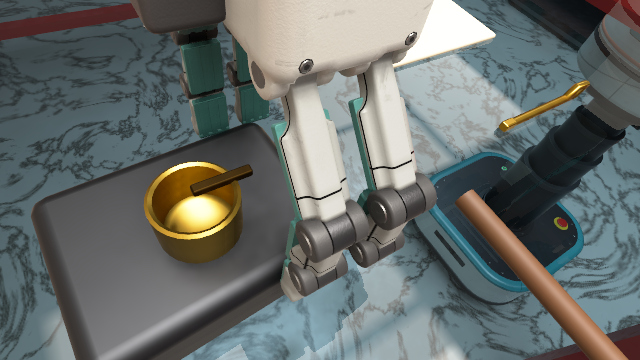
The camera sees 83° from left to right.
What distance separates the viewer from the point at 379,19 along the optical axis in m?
0.09

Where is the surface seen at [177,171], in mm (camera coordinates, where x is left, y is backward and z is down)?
(64, -164, -4)

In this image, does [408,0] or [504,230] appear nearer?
[408,0]

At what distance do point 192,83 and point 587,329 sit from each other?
0.26 meters

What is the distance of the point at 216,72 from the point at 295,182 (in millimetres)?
112

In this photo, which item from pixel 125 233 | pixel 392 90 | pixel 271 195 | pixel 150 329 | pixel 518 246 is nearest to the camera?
pixel 392 90

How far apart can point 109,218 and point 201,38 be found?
9.9 cm

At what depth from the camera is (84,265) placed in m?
0.16

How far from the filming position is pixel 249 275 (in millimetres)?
169

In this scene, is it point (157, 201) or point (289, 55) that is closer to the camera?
point (289, 55)

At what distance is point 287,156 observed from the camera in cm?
10.8

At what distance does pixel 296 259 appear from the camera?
138mm

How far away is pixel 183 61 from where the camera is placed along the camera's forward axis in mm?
186

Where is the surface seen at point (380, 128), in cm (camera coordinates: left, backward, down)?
(-2.0, -11.7, -1.7)

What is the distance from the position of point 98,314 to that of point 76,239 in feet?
0.13

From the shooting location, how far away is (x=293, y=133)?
0.347ft

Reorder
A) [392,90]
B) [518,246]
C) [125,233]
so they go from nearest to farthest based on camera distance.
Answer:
[392,90]
[125,233]
[518,246]

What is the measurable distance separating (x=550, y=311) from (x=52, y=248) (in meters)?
0.27

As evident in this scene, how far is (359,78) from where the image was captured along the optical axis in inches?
4.66

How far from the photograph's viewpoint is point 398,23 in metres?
0.10

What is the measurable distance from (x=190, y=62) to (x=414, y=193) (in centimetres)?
12.9

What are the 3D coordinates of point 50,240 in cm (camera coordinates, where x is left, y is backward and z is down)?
(12.3, -16.6, 2.8)

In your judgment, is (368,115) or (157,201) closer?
(368,115)
